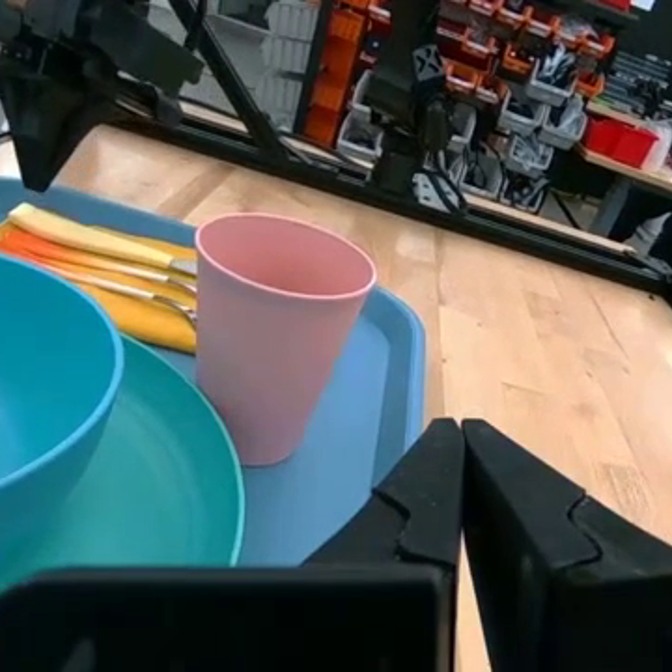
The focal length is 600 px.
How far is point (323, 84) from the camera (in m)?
2.222
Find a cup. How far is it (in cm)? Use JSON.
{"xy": [258, 260], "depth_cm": 30.1}
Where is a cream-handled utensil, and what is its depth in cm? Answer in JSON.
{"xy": [30, 217], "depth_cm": 39.4}
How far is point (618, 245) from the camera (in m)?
0.845
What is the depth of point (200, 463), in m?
0.276
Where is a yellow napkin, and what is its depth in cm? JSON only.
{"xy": [146, 320], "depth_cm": 35.4}
